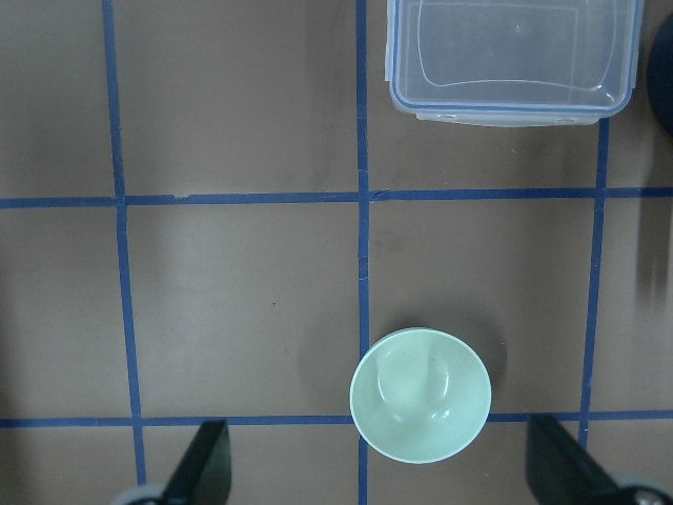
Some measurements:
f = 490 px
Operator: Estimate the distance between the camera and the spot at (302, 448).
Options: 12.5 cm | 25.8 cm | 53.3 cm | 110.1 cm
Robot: 53.3 cm
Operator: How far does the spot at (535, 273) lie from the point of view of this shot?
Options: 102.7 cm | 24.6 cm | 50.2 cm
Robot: 50.2 cm
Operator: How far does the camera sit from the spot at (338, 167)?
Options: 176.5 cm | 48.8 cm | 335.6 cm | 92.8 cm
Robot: 48.8 cm
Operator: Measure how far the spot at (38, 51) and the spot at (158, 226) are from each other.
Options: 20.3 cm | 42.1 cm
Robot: 20.3 cm
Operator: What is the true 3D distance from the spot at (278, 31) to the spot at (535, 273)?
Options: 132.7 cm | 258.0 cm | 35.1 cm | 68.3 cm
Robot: 35.1 cm
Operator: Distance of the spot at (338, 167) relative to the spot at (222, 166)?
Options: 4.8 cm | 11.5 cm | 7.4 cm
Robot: 11.5 cm
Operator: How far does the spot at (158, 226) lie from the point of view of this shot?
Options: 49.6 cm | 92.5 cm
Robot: 49.6 cm
